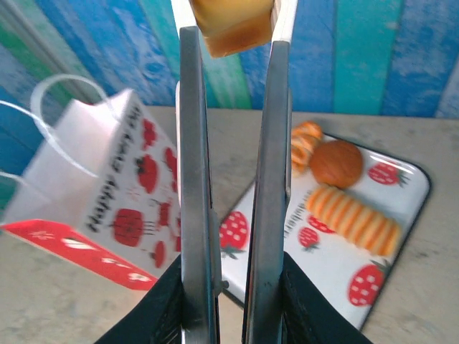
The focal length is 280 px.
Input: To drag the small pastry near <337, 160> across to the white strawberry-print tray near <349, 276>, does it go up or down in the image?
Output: Down
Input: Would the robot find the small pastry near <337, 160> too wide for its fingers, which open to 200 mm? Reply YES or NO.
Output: NO
